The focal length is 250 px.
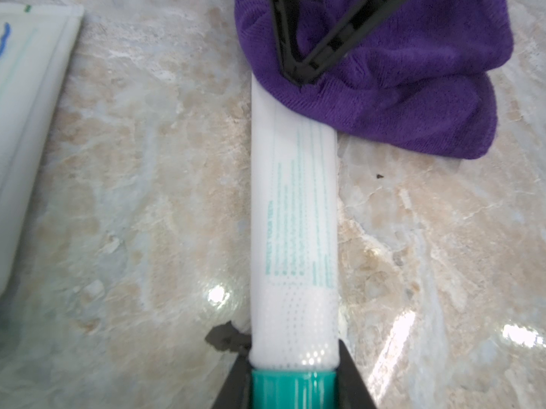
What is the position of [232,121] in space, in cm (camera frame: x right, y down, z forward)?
(-2.0, -4.0, 13.2)

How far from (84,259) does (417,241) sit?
145 millimetres

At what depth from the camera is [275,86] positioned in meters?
0.121

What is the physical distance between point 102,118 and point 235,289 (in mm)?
98

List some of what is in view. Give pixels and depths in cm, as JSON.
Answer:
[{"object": "marble table", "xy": [487, 250], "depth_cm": 12.1}, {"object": "purple cloth", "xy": [408, 92], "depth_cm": 13.0}, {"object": "toothpaste tube", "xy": [293, 218], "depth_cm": 9.8}]

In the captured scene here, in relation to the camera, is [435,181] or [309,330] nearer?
[309,330]

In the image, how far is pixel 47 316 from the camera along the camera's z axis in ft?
0.329

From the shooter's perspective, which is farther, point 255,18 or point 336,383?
point 255,18

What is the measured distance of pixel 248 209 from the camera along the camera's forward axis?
0.118 metres

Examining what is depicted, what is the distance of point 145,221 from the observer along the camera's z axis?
4.46 inches

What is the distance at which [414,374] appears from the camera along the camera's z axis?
0.101 meters

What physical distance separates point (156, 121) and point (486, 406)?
18.8cm

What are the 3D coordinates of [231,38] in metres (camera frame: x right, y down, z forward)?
(-0.023, -0.091, 0.150)

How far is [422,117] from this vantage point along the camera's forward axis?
0.125 m

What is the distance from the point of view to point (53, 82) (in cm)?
12.3

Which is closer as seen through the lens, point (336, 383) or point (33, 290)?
point (336, 383)

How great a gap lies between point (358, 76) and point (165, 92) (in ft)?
0.319

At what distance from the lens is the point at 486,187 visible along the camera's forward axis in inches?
5.23
